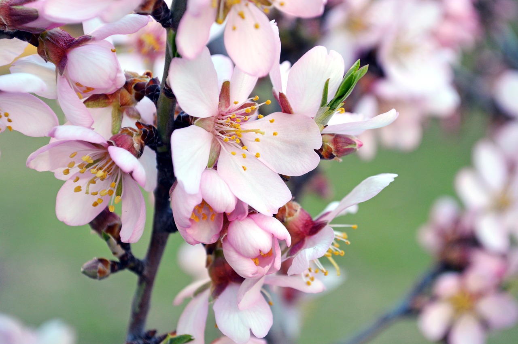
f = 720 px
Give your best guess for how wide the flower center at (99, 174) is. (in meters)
Roughly 0.015 meters.
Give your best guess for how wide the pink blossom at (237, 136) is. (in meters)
Roughly 0.036 meters.
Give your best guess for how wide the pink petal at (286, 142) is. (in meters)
Roughly 0.013 meters.
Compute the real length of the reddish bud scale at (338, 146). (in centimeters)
Maybe 1.1 centimeters.
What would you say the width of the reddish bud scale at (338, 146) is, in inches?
Best guess: 0.2 inches.
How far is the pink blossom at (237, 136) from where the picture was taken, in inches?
About 6.3 inches.
